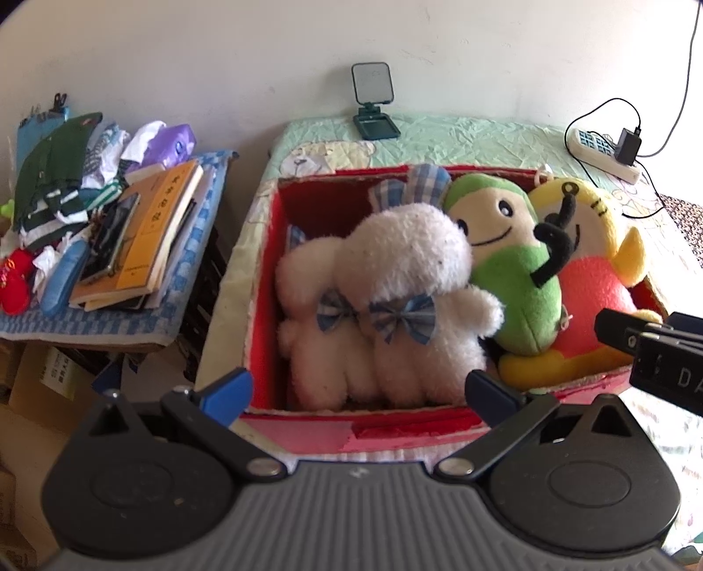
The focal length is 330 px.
how far is the side table seen at (88, 325) from the red cardboard box seen at (334, 433) in real life
[A] 1.646 meters
[B] 0.832 meters
[C] 0.213 meters
[D] 0.421 meters
-> [D] 0.421 meters
What's the range from the camera to the green doll seen at (514, 281)?
[A] 0.082 meters
[B] 0.179 meters
-> [B] 0.179 meters
Taking depth into account, what's the distance between the surface at (216, 133) and the green doll seen at (514, 281)?
[A] 1.194 meters
[B] 0.386 meters
[C] 0.679 meters
[D] 0.219 meters
-> [C] 0.679 meters
For the log: distance between the surface at (511, 144) and the surface at (621, 293)?
[A] 0.235 meters
[B] 0.457 meters
-> [B] 0.457 meters
please estimate depth for the red cardboard box seen at (334, 433)
[A] 0.171 meters
[B] 0.094 meters
[C] 0.052 meters
-> [A] 0.171 meters
How far does the side table seen at (88, 325) lie from the point of view of this shot?
[A] 0.128 meters
[B] 0.078 meters
[C] 0.348 meters
[D] 0.212 meters
-> [C] 0.348 meters
Does the camera see the surface at (457, 407) from a shorter distance than the surface at (497, 49)?
[A] Yes
[B] No
-> [A] Yes
